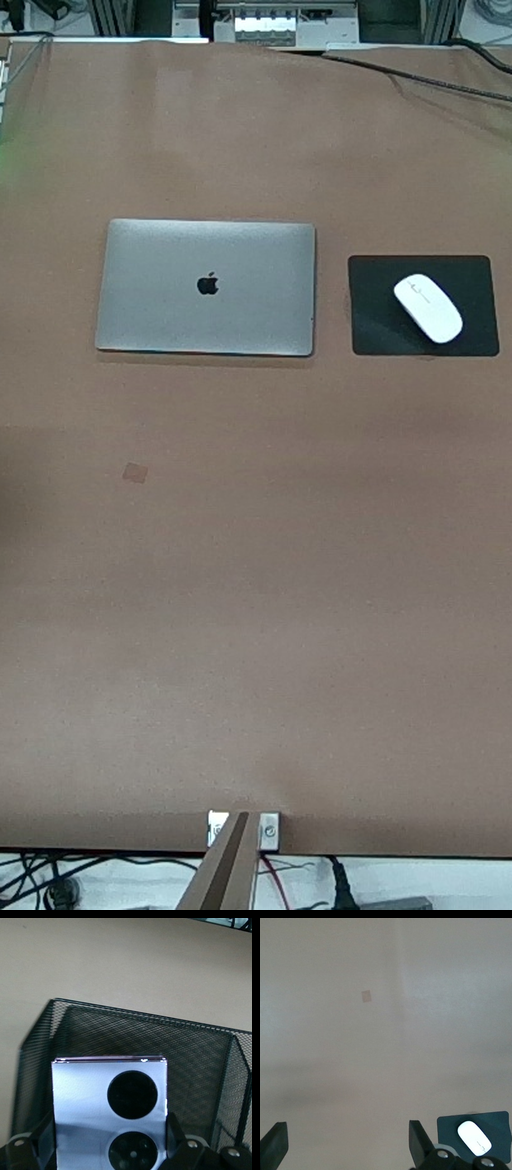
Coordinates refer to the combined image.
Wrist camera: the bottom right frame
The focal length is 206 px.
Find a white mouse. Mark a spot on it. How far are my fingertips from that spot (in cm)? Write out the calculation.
Where the fingertips would meet: at (349, 1125), depth ~ 16.4 cm
White mouse: at (475, 1139), depth ~ 57.0 cm
Ahead = object depth - fingertip depth = 57.0 - 16.4 = 40.6 cm
Right of the fingertips ~ 32.7 cm
Down from the fingertips ~ 19.5 cm
Total distance = sqrt(ahead**2 + right**2 + down**2) = sqrt(40.6**2 + 32.7**2 + 19.5**2) = 55.7 cm
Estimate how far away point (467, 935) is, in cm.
53.1
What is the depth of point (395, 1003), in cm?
55.2
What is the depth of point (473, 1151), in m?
0.57
